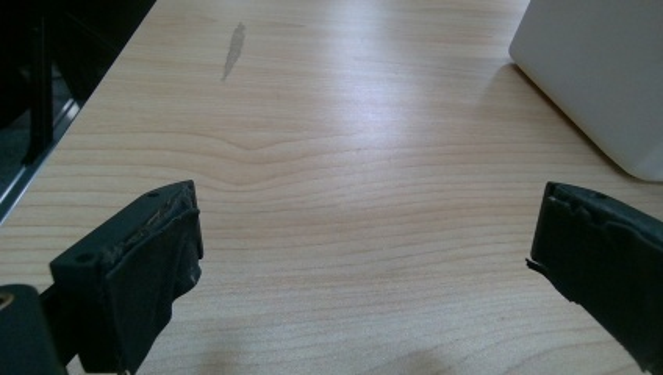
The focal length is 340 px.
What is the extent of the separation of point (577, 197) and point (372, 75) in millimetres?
189

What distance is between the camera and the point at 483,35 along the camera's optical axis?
324 mm

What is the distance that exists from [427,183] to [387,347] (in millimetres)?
86

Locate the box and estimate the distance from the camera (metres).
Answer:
[602, 71], 0.195 metres

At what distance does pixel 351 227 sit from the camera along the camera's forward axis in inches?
5.79

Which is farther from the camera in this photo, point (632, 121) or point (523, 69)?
point (523, 69)

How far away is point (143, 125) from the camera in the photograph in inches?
7.03

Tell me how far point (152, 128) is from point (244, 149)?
0.167ft

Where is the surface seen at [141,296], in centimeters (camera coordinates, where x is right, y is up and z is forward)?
(-3.6, -2.1, 6.4)

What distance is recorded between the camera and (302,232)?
0.468 feet

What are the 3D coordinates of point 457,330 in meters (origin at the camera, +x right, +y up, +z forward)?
(0.045, -0.051, 0.121)

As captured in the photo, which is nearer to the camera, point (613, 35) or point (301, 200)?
point (301, 200)

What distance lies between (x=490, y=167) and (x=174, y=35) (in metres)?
0.240

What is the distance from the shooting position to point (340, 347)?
11.2cm

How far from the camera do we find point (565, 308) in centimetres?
13.1

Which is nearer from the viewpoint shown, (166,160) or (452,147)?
(166,160)

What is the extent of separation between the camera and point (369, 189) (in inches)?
6.46

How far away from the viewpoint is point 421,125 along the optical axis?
207mm
